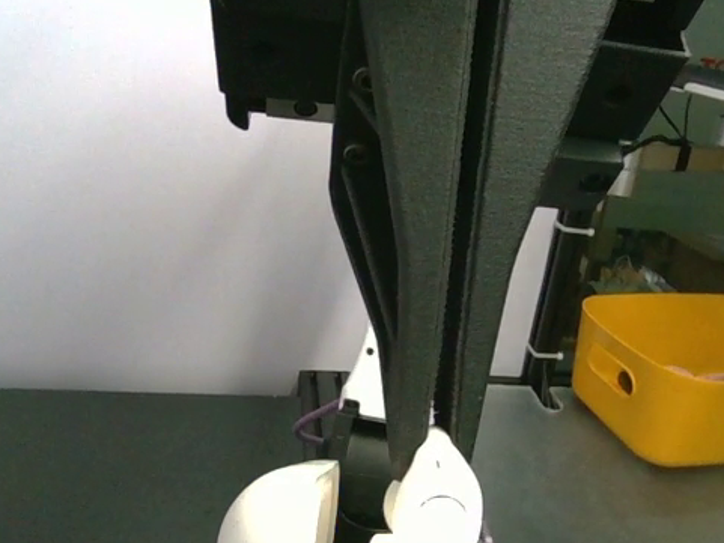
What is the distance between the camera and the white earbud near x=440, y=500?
116 millimetres
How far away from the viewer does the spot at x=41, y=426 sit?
641 millimetres
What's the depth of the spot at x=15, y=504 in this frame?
539 millimetres
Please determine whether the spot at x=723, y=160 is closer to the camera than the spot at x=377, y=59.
no
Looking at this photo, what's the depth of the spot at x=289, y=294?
750 millimetres
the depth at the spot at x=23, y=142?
660 millimetres
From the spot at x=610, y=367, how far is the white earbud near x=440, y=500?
655 millimetres
